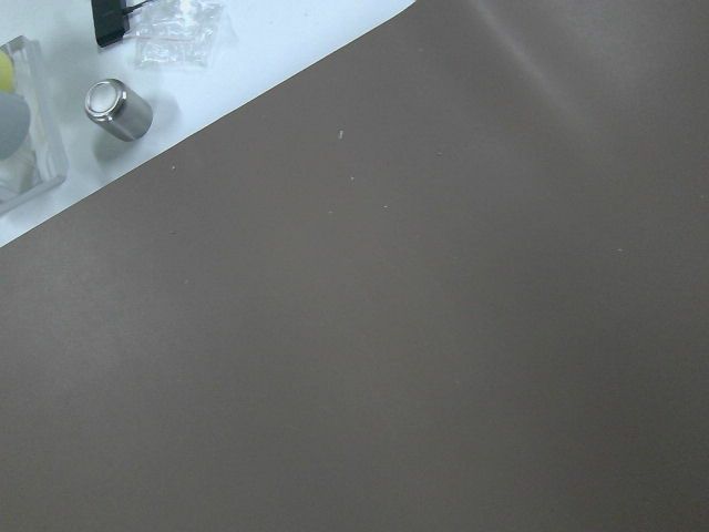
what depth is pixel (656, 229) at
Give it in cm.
about 38.3 cm

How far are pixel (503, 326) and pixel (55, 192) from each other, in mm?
about 555 mm

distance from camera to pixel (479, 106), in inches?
about 17.1 in

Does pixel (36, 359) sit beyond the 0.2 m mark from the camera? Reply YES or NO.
YES

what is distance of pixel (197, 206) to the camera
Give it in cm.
about 47.4 cm

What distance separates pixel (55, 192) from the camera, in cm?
about 63.3 cm

